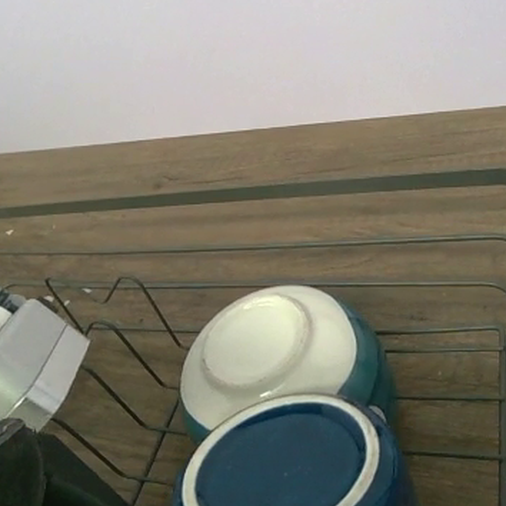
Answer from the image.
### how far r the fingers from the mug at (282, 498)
88mm

